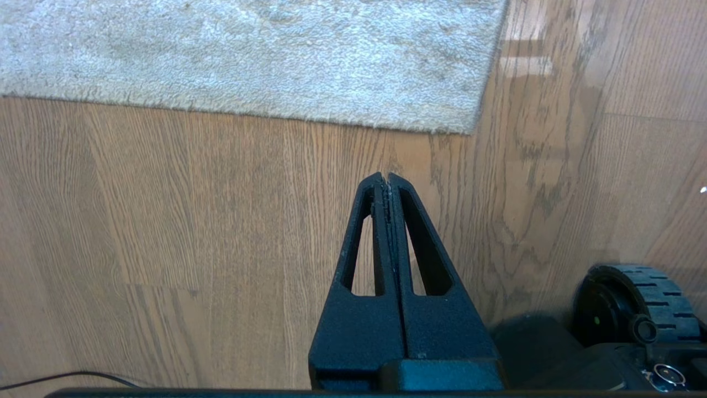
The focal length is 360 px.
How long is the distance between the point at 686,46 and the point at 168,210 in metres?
0.665

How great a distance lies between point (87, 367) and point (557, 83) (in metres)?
0.906

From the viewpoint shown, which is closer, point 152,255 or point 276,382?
point 152,255

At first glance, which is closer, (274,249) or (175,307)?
(274,249)

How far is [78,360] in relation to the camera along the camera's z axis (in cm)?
66.6

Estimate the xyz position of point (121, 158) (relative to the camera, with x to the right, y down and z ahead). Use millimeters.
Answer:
(-313, -63, 476)

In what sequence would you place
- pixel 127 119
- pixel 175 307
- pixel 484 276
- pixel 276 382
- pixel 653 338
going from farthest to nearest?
pixel 276 382 → pixel 175 307 → pixel 484 276 → pixel 127 119 → pixel 653 338

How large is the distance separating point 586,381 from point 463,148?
27.7 centimetres

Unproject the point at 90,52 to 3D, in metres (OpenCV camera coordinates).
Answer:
(-0.309, -0.180, 0.413)

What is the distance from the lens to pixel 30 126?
1.540ft

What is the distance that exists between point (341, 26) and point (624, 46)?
0.316 m

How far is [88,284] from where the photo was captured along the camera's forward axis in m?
0.583

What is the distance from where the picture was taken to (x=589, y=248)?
502mm

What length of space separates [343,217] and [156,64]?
29.4 centimetres

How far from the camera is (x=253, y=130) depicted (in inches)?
17.71

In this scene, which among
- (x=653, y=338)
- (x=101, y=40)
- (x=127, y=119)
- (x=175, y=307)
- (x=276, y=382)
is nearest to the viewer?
(x=653, y=338)

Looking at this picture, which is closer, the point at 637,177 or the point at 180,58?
the point at 180,58

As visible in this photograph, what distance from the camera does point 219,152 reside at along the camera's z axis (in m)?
0.463

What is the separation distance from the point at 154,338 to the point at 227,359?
132mm

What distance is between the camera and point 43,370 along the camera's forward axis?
69.0 centimetres

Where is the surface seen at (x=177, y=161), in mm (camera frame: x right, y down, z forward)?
(-235, -59, 472)

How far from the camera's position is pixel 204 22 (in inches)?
15.50

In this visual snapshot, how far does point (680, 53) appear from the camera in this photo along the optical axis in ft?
1.294
